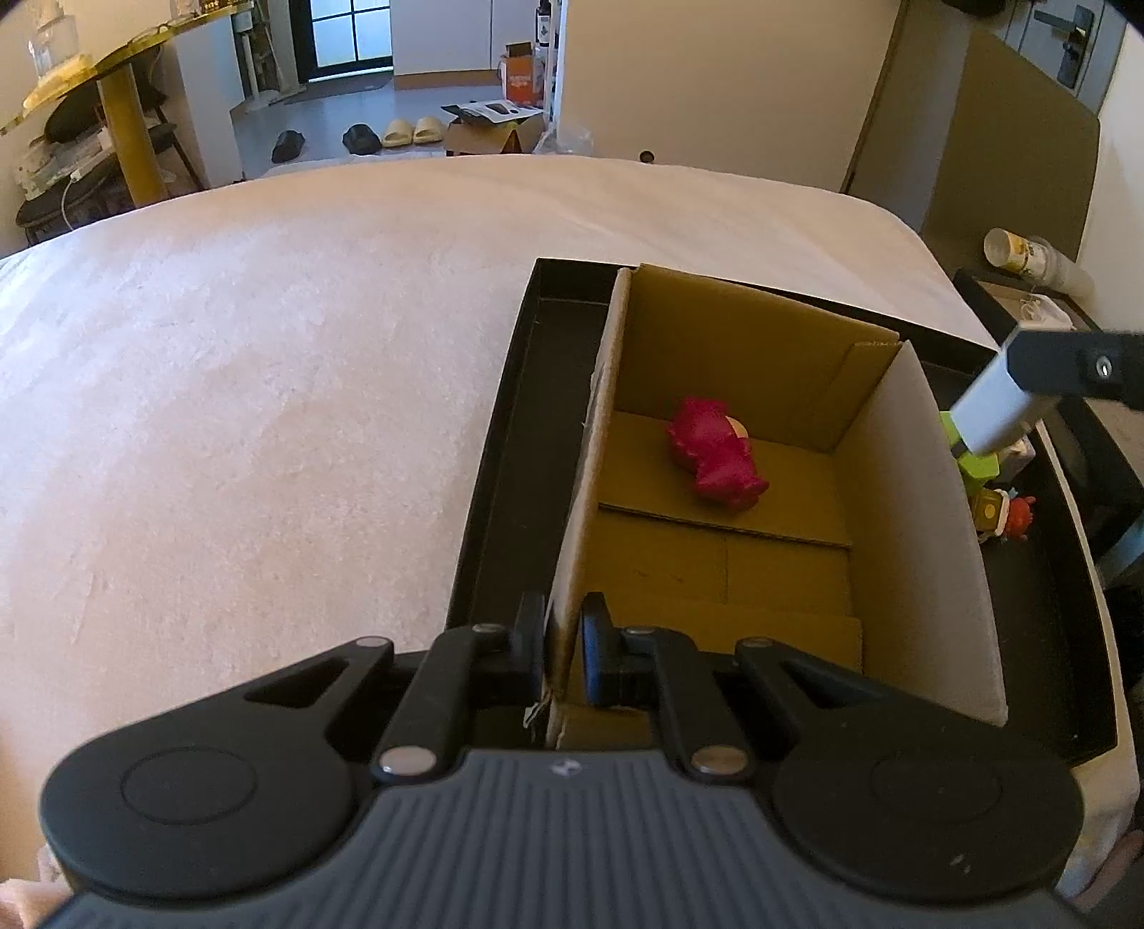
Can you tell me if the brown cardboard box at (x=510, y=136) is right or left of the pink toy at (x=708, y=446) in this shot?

left

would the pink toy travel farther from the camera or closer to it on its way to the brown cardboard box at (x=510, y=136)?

farther

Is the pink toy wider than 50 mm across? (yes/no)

no

